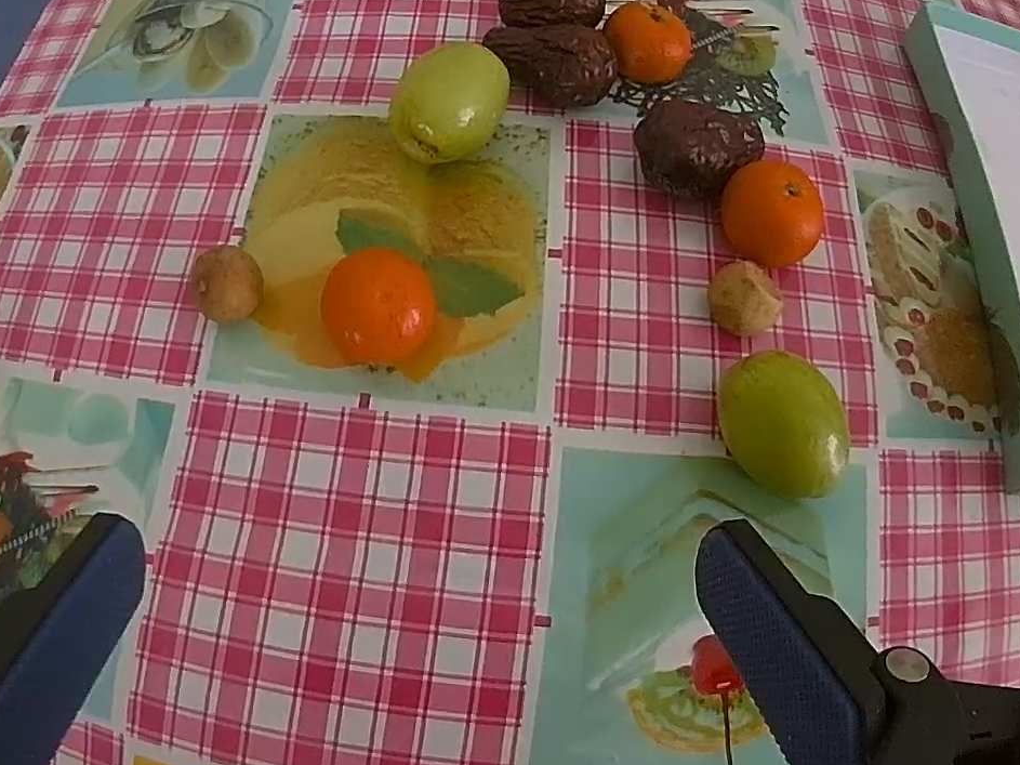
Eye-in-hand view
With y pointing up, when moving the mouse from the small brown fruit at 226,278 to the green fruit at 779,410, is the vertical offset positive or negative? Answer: negative
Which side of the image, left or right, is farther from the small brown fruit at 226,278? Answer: right
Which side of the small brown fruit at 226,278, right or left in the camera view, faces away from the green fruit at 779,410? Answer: left
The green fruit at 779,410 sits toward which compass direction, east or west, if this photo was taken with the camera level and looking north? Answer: east
